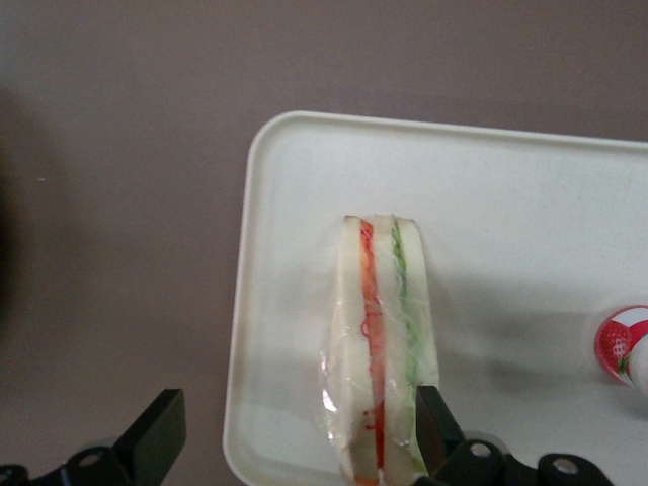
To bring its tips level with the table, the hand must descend one hundred seven millimetres.
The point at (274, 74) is zero millimetres above the table.
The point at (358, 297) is sixty millimetres above the table.
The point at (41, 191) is zero millimetres above the table.
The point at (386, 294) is fifty-six millimetres above the table.
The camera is two hundred fifty-nine millimetres above the table.
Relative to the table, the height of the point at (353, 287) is fifty-six millimetres.
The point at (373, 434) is one hundred two millimetres above the table.
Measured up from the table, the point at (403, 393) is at ninety-one millimetres.
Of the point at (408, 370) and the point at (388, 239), the point at (388, 239) is lower.
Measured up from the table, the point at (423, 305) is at forty-nine millimetres.
